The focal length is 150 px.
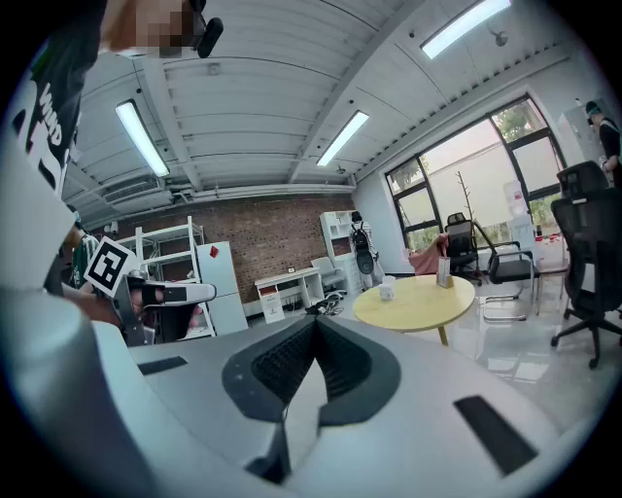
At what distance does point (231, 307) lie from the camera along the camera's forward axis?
212.7 cm

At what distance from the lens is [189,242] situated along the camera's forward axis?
2.401m

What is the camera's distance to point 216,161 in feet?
6.917

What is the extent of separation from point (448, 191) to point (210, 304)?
4805 mm

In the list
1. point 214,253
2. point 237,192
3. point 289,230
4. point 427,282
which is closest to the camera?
point 427,282

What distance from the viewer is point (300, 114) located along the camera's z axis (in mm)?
1660

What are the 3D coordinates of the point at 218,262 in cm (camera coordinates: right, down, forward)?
(-158.6, 27.7, 211.6)

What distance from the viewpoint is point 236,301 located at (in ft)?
7.136

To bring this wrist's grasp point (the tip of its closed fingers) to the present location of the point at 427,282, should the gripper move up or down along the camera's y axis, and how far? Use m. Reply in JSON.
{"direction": "down", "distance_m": 0.163}

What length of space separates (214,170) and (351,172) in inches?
131.66

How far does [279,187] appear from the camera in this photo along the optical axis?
2.961m

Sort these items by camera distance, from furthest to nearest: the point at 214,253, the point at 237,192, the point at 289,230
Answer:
the point at 289,230 > the point at 237,192 > the point at 214,253

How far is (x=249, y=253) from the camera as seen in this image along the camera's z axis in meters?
2.919

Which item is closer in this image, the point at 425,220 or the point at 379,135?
the point at 379,135

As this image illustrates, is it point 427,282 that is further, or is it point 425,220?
point 425,220

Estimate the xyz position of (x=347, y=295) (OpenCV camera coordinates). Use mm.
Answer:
(692, 1096, 3069)

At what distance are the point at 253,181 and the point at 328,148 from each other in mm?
1984

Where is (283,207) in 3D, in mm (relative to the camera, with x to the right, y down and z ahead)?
(-772, -891, 3373)

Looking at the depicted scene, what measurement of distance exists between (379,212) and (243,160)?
333.1cm

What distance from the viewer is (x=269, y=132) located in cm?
187.7

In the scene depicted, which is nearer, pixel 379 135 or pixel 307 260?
pixel 379 135

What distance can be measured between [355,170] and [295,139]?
2.112 meters

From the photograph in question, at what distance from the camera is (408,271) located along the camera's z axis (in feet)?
10.125

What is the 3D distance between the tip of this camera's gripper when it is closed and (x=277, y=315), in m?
2.701

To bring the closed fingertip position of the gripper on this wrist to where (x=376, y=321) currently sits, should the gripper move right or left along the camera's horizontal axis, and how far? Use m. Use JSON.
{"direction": "right", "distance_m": 0.242}

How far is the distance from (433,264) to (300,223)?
2854 mm

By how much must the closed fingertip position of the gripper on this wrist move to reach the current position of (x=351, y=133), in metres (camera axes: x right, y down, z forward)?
(0.518, -1.659, 1.677)
